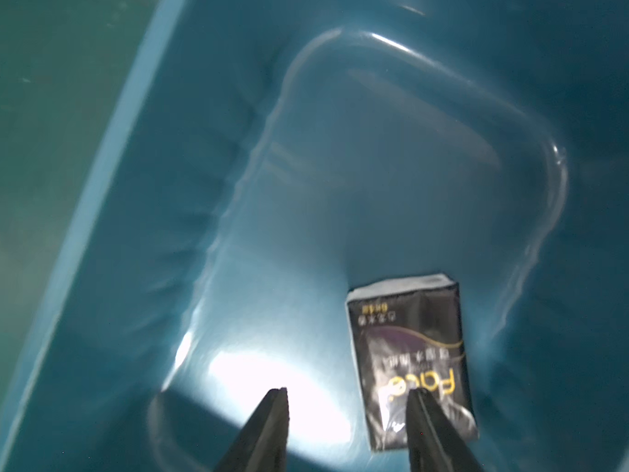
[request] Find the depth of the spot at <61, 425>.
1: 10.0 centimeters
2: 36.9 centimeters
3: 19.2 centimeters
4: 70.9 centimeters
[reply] 1
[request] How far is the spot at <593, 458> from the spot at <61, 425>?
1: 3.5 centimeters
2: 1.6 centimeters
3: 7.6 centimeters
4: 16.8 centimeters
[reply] 4
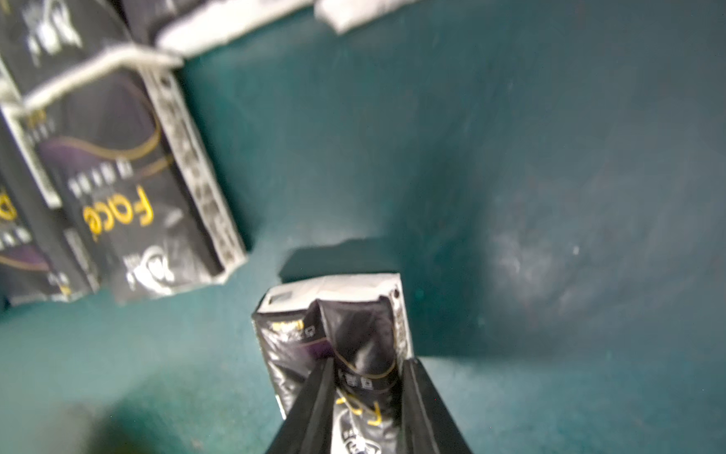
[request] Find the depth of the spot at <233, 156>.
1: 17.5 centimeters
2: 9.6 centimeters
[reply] 2
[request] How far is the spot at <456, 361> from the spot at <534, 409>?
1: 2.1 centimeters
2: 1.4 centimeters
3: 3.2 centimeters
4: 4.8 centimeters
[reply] 3
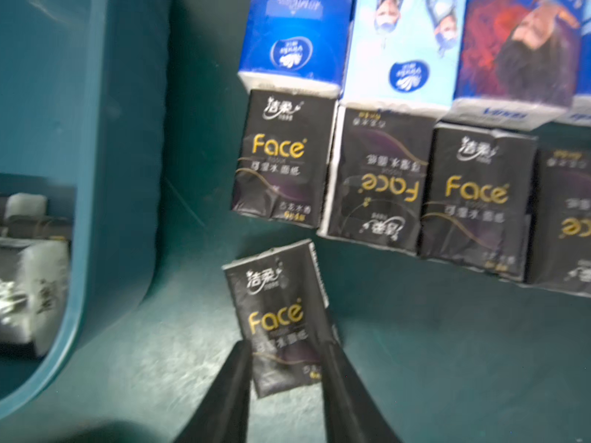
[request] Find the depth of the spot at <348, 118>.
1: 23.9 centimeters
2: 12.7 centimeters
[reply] 2
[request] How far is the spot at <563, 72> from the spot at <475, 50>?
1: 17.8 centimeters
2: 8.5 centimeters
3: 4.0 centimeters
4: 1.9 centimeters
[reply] 3
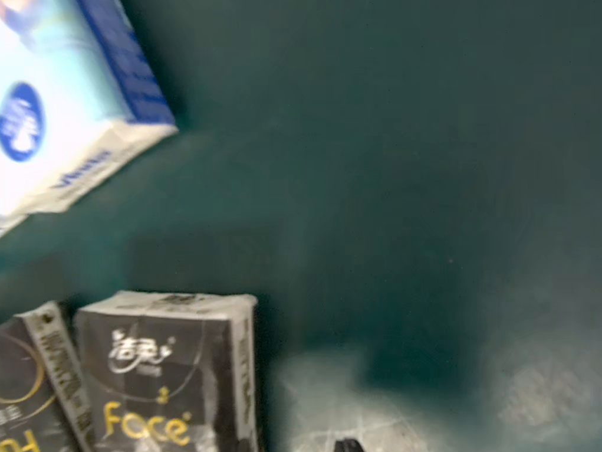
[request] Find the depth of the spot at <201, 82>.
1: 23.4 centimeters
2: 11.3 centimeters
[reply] 2
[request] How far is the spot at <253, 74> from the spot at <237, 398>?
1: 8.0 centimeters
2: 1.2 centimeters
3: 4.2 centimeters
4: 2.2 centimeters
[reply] 1
